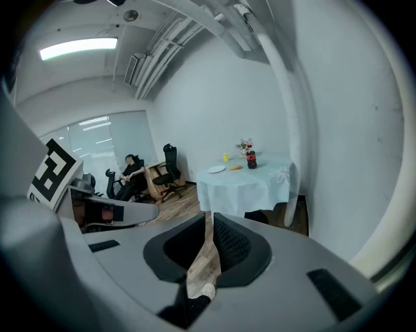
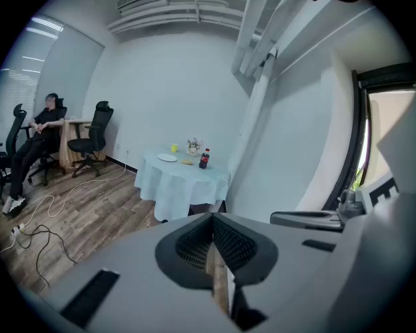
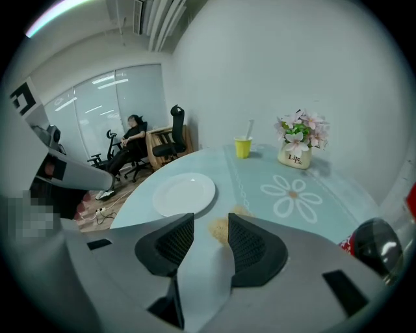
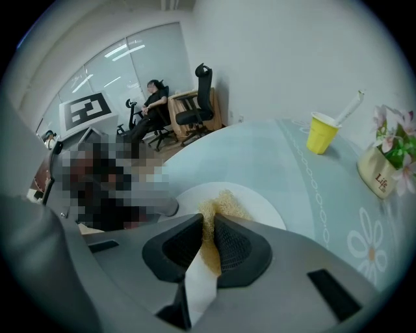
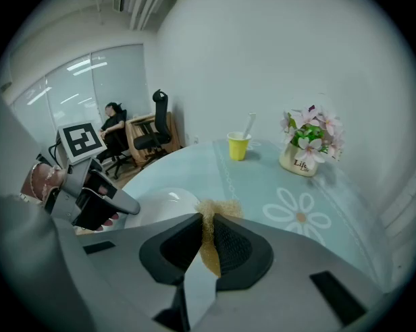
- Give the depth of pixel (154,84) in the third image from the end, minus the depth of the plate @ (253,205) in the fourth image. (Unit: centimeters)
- 161 cm
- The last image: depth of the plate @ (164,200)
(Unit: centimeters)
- approx. 20 cm
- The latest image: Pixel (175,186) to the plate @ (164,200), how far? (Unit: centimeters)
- approx. 5 cm
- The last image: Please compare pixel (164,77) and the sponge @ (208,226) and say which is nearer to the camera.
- the sponge @ (208,226)
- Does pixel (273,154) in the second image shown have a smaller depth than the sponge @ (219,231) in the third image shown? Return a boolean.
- false
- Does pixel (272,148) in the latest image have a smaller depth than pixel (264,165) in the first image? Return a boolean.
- true
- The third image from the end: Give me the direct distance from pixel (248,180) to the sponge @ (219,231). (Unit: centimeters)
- approx. 16 cm
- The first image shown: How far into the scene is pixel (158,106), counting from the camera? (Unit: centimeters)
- approx. 238 cm
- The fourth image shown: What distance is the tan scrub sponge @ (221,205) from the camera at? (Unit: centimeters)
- approx. 11 cm
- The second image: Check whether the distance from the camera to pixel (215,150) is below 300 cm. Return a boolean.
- true
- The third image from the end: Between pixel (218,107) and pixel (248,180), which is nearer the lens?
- pixel (248,180)
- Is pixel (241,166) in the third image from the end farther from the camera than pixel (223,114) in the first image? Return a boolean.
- false
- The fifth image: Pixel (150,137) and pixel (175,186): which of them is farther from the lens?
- pixel (150,137)
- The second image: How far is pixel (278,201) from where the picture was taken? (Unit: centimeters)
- approx. 52 cm
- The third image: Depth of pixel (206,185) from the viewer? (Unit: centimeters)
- approx. 24 cm
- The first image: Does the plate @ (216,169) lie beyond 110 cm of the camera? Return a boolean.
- false
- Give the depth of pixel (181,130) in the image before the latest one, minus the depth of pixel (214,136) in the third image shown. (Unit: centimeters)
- 41 cm
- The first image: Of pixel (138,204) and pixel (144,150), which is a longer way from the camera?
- pixel (144,150)
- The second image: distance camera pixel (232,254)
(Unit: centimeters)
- approx. 7 cm
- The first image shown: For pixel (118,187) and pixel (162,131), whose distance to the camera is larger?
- pixel (162,131)
